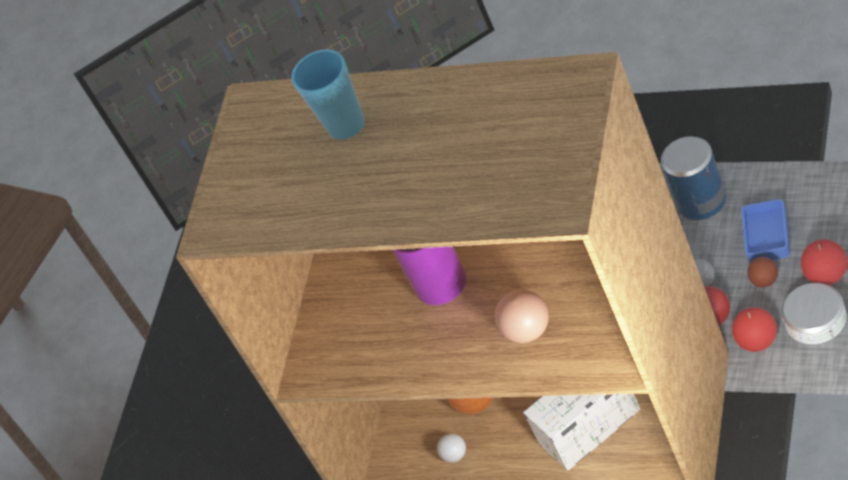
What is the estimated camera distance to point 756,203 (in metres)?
3.14

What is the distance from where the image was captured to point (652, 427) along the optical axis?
2975 millimetres

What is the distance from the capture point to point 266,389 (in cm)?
279.0

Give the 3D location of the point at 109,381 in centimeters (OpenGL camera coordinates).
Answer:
(-66.5, -29.9, -460.8)

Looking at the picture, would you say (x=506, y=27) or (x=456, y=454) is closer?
(x=456, y=454)

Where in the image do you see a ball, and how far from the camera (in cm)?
(521, 316), 268.8 cm

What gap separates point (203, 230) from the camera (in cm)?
259.7

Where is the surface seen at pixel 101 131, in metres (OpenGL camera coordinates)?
(-0.754, 0.254, -5.101)

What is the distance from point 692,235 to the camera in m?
3.17

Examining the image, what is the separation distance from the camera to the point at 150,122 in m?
3.16

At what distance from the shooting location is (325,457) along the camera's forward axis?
116.04 inches

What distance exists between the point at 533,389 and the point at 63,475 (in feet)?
6.64

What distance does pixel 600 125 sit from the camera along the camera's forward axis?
2.50m

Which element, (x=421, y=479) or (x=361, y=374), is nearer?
(x=361, y=374)

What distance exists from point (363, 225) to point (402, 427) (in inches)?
25.84

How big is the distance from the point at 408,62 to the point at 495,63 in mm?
717

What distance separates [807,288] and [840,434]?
1.03 metres

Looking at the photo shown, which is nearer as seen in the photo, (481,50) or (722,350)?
(722,350)
